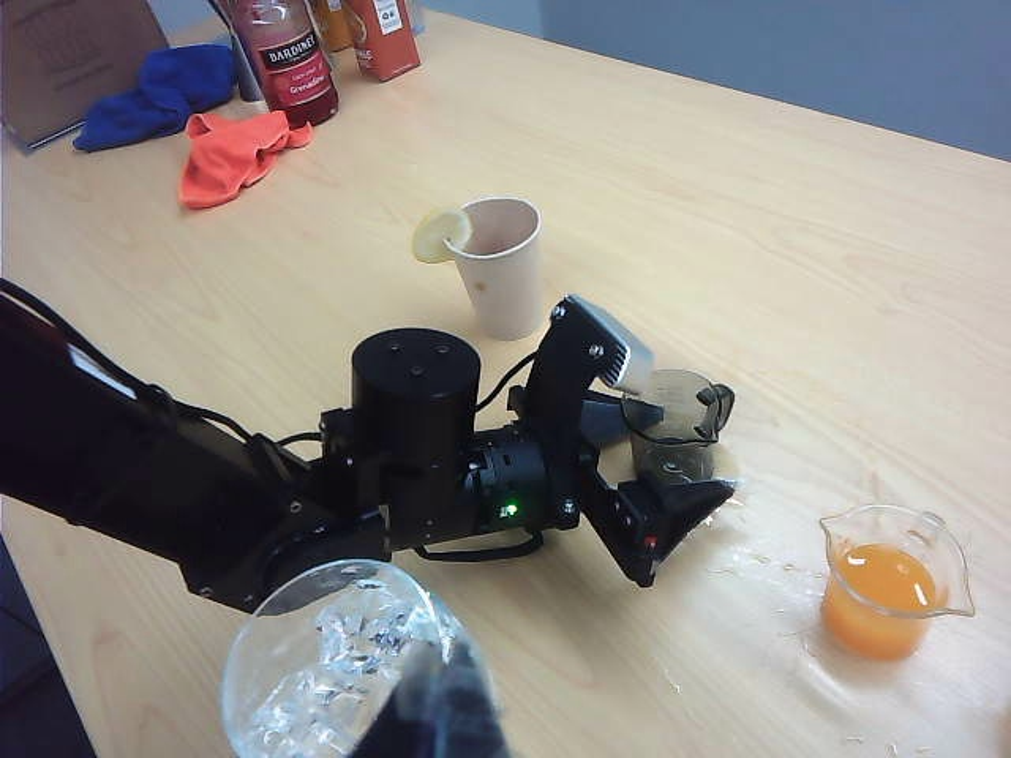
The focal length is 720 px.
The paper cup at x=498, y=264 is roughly 2.4 inches across.
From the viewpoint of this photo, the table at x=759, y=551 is 16.4 inches away.
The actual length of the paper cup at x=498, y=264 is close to 4.3 inches.
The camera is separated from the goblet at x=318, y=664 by 8.9 inches.
